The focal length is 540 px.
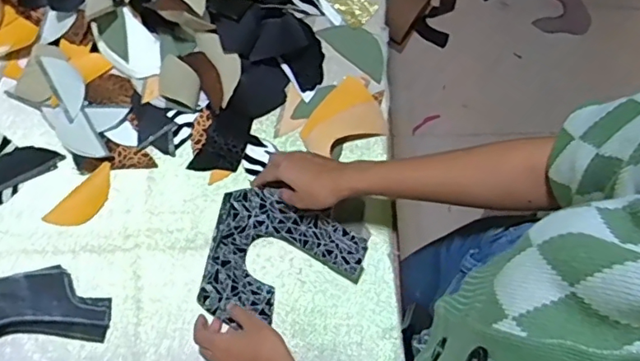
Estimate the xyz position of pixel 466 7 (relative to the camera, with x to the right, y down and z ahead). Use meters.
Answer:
(0.441, -0.520, 1.608)

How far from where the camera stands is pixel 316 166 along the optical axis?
61.3 cm

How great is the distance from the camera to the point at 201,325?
62.5 centimetres

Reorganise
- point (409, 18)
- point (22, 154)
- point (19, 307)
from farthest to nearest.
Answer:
point (409, 18), point (22, 154), point (19, 307)

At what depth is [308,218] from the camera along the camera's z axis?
0.67 m

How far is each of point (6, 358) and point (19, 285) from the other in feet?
0.30

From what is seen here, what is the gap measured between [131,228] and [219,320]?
16.6cm

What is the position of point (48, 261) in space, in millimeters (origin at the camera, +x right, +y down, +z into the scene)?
(-342, 102, 674)

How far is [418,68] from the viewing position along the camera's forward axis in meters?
1.57

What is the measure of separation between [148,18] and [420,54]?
3.343 ft

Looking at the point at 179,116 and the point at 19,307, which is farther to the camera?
the point at 179,116

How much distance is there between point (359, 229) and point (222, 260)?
0.18 m

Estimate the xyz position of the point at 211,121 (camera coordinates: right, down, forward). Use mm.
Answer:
(-147, -79, 721)

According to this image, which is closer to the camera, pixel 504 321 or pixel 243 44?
pixel 504 321

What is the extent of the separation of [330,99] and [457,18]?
102.5cm

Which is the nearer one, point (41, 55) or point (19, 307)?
point (19, 307)

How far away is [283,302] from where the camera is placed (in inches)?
26.47

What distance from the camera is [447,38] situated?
159.2cm

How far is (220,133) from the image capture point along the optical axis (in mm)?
713

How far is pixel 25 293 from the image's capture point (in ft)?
2.11

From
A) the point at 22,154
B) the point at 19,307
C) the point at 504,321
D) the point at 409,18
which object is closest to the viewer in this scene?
the point at 504,321

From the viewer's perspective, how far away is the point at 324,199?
595 millimetres

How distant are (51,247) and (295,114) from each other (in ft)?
1.18
